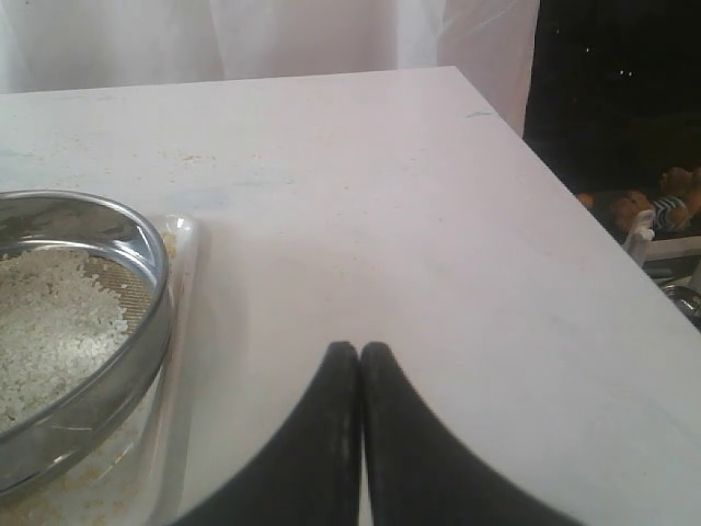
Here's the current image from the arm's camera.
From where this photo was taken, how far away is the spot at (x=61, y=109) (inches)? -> Approx. 24.3 in.
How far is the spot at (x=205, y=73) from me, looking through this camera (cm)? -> Approx. 74.6 cm.
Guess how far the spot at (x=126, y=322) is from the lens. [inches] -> Approx. 13.1 in.
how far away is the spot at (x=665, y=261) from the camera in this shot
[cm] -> Approx. 133.2 cm.
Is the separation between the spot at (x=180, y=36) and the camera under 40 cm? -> No.
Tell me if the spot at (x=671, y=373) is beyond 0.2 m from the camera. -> Yes.
